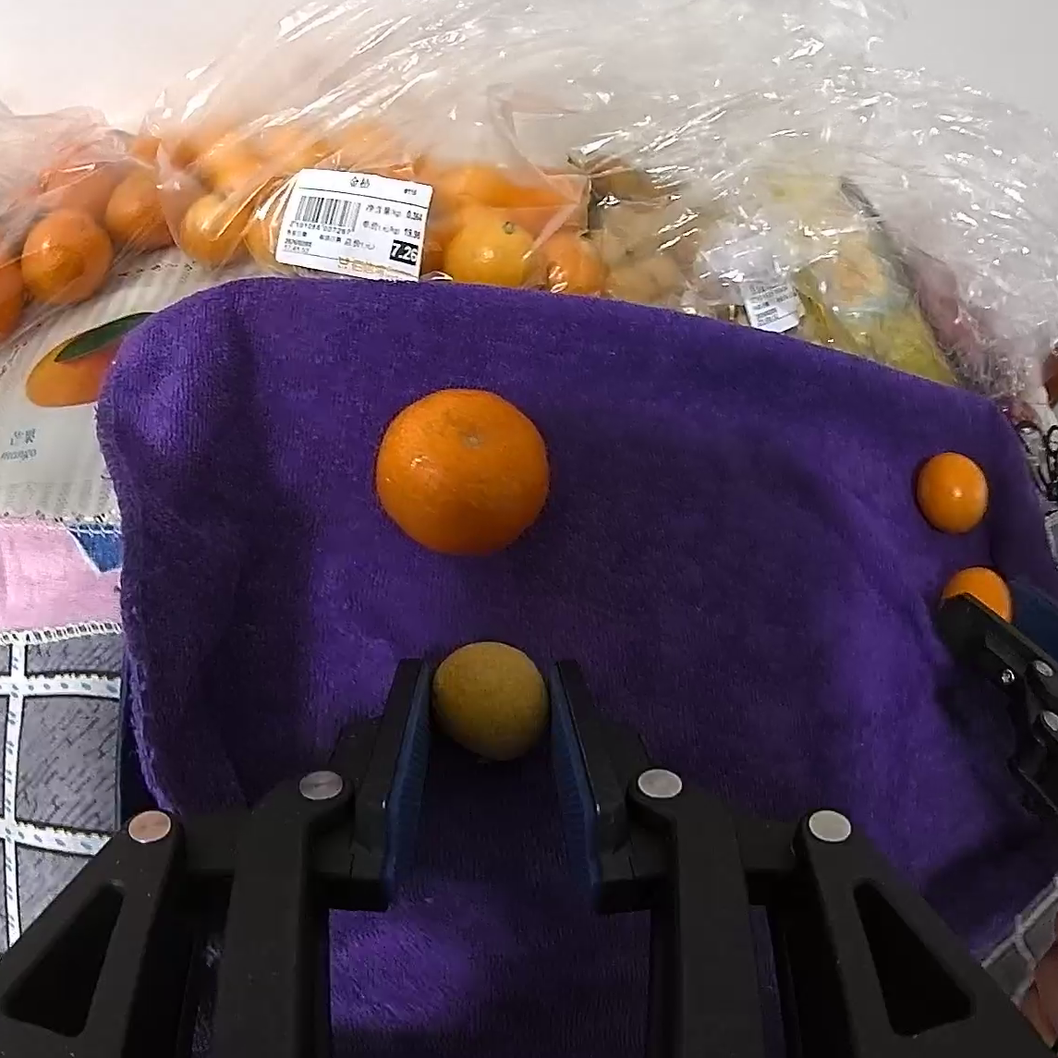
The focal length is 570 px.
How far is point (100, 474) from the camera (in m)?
0.140
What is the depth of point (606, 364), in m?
0.160
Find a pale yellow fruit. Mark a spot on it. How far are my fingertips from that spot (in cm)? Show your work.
Where the fingertips would meet: pixel (488, 681), depth ~ 13.1 cm
Pale yellow fruit: pixel (489, 698), depth ~ 10.9 cm
Ahead = object depth - fingertip depth = 10.9 - 13.1 = -2.2 cm
Right of the fingertips ~ 0.0 cm
Down from the fingertips ~ -0.2 cm
Straight-line distance = sqrt(ahead**2 + right**2 + down**2) = sqrt((-2.2)**2 + 0.0**2 + (-0.2)**2) = 2.2 cm
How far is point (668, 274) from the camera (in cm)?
18.3
